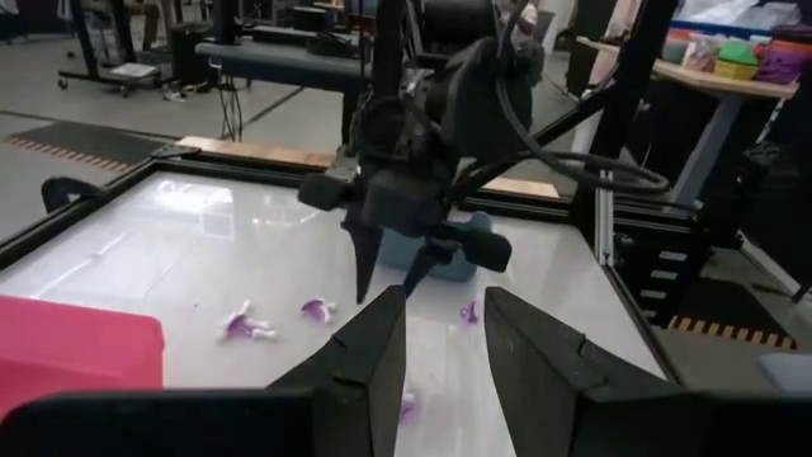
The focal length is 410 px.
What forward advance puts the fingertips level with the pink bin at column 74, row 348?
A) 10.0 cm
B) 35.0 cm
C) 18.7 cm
C
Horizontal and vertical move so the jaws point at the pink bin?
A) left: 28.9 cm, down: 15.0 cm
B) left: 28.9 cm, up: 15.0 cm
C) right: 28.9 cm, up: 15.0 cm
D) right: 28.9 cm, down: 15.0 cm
A
